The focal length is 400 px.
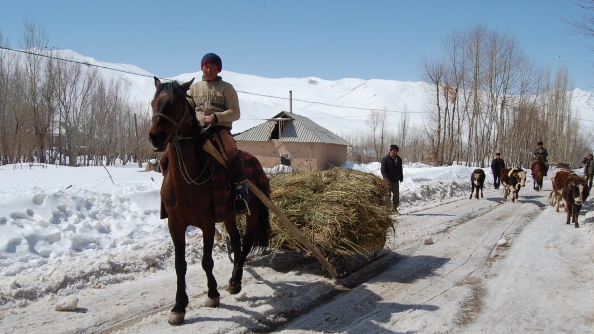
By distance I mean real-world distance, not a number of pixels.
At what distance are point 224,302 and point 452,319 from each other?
253 centimetres

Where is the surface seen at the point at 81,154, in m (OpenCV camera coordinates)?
(-23.76, -1.42, 43.94)

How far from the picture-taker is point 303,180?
21.0 feet

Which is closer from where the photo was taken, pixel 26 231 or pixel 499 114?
pixel 26 231

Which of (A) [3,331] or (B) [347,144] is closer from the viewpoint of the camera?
(A) [3,331]

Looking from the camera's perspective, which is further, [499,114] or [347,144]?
[499,114]

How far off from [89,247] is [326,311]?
4.34 meters

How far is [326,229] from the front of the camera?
5285 millimetres

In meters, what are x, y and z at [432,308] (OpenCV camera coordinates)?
(1.56, 1.63, 4.57)

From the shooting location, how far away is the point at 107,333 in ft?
12.4

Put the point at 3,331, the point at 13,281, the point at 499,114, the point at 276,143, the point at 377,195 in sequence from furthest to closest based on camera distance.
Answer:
the point at 499,114 → the point at 276,143 → the point at 377,195 → the point at 13,281 → the point at 3,331

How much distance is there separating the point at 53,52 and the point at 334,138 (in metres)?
29.0

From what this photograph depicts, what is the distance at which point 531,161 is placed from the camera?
53.0 m

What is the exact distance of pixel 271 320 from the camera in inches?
166

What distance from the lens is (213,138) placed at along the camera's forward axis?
455 centimetres

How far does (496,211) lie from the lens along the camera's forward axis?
12932mm

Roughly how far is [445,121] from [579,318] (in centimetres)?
4066

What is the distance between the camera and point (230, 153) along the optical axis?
4.61 metres

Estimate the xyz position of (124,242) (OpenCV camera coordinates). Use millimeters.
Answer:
(-3030, 1318, 6955)

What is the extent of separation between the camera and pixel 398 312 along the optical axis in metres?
4.46

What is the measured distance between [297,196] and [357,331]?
247 cm

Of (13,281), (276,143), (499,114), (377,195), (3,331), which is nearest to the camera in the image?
(3,331)

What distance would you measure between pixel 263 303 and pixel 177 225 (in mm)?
1350
